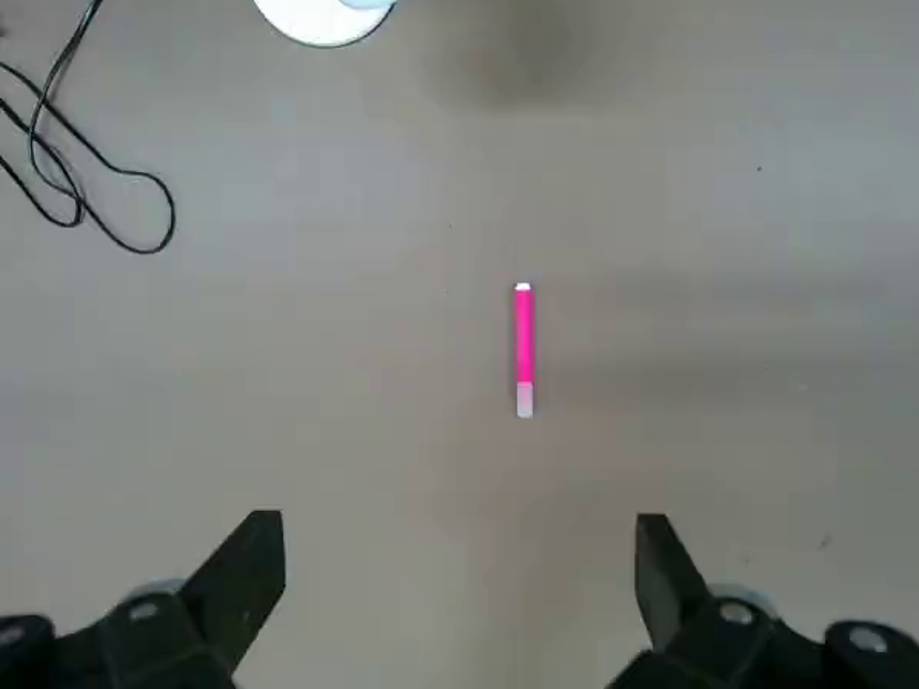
range to the pink pen at pixel [525, 348] from gripper tips: 431 mm
